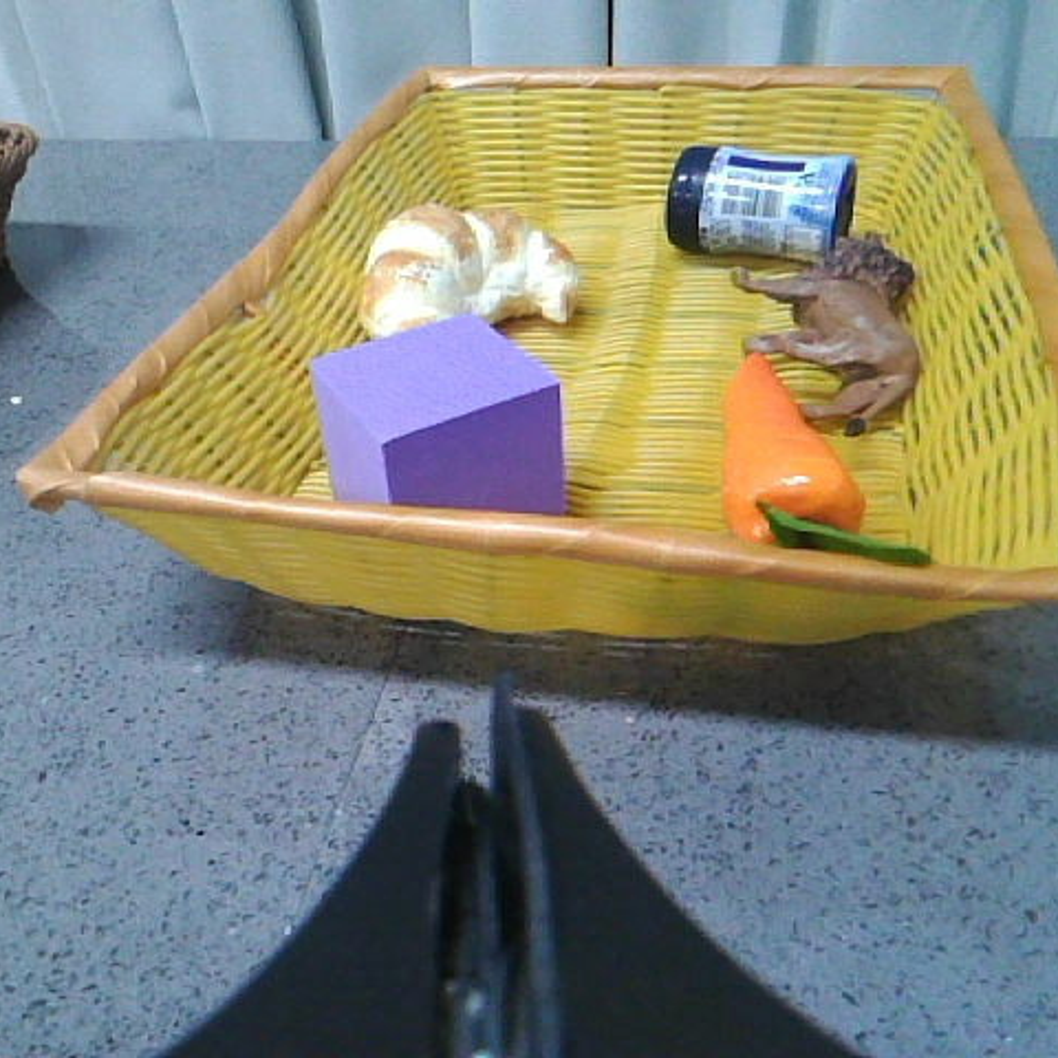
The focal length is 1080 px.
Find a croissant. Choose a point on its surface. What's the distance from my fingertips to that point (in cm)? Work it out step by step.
Where the fingertips would meet: pixel (492, 801), depth ≈ 11.7 cm
Croissant: pixel (439, 263), depth ≈ 45.2 cm
Forward = object depth - fingertip depth = 45.2 - 11.7 = 33.5 cm
Right of the fingertips ≈ -1.3 cm
Down from the fingertips ≈ -13.2 cm
Straight-line distance = √(forward² + right² + down²) = √(33.5² + (-1.3)² + (-13.2)²) = 36.0 cm
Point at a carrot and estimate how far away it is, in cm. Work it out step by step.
Location: (783, 463)
Opposite edges: (723, 499), (816, 432)
Size in the image = √((816 - 723)² + (499 - 432)²) = 115 px
Real size ≈ 3.7 cm
Distance = focal length · real size / size in the image = 1080 · 3.7 / 115 = 34.7 cm
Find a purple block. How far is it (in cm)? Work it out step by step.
Location: (439, 413)
Opposite edges: (320, 414), (560, 414)
Size in the image = 560 - 320 = 240 px
Real size ≈ 7.6 cm
Distance = focal length · real size / size in the image = 1080 · 7.6 / 240 = 34.2 cm
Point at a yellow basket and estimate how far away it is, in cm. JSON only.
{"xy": [195, 450], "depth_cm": 36.5}
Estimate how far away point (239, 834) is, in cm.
29.5
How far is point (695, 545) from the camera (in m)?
0.27
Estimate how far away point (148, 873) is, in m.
0.29
